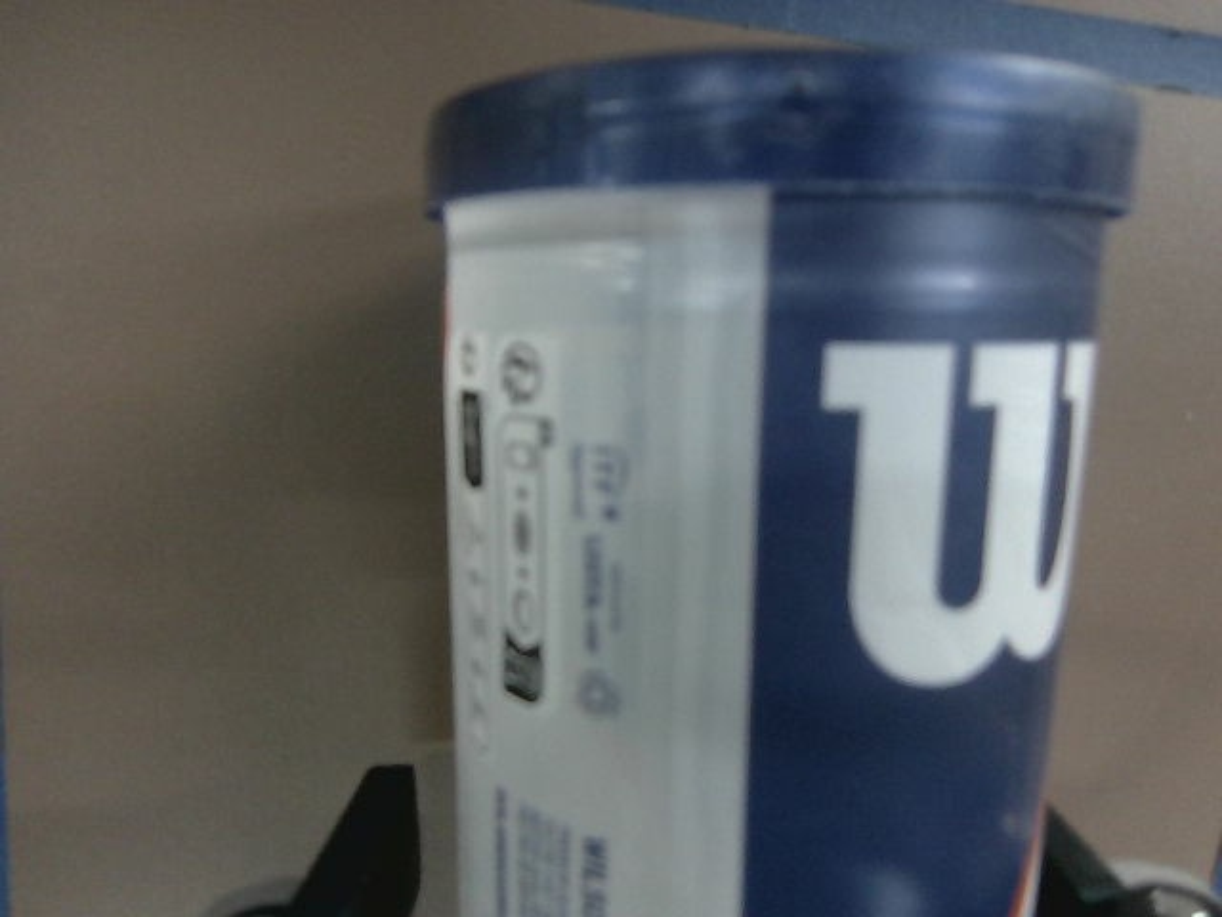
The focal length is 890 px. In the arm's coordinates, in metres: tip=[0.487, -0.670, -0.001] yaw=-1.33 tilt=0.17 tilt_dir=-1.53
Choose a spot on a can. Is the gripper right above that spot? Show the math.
Can: pixel (770, 295)
Going straight down, the gripper lands at: (681, 781)
Gap right in the picture ~ -0.006 m, ignoring height (the point only appears right of the landing spot because of the viewpoint)
Gap up in the picture ~ 0.083 m
Picture right, in the arm's axes = (cos(yaw), sin(yaw)) = (cos(-1.33), sin(-1.33)) = (0.238, -0.971)
Picture up, in the arm's axes = (-sin(yaw), cos(yaw)) = (0.971, 0.238)
Move = gap right * picture right + gap up * picture up = -0.006 * (0.238, -0.971) + 0.083 * (0.971, 0.238) = (0.079, 0.026) m
Goal = tip + move = (0.487, -0.670) + (0.079, 0.026) = (0.566, -0.644) m
Length of the move = sqrt(0.079**2 + 0.026**2) = 0.083 m
Lined up (within 0.02 m)? 0.083 >= 0.02, so no
